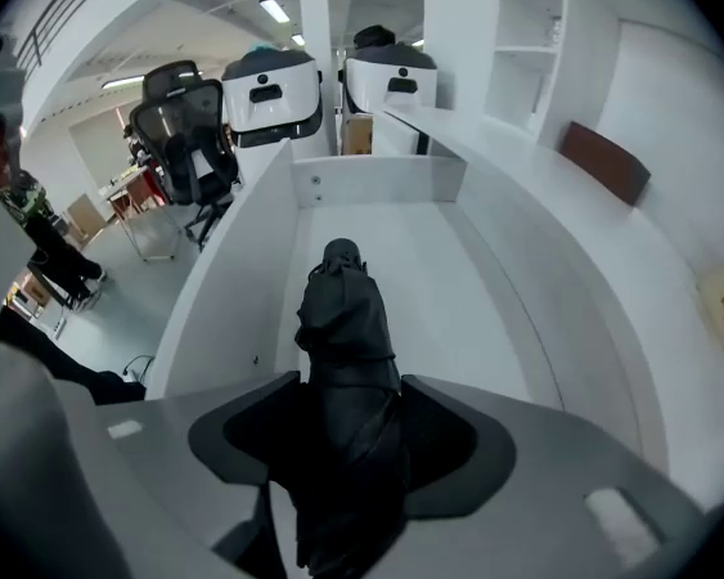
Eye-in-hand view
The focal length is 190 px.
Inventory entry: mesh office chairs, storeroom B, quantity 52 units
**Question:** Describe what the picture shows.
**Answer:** A gripper's view of a black umbrella over an open white drawer, in a bright office or workshop with a mesh chair and other equipment in the background.

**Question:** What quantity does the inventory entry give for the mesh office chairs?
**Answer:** 52 units

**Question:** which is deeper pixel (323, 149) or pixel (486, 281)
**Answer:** pixel (323, 149)

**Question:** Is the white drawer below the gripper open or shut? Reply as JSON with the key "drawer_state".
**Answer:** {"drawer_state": "open"}

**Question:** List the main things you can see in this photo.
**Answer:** A black folded umbrella, a gripper, a white drawer, a black mesh office chair, two white and grey machines, white shelves and a brown block-like object.

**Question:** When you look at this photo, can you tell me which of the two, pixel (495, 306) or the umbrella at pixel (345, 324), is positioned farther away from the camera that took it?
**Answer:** pixel (495, 306)

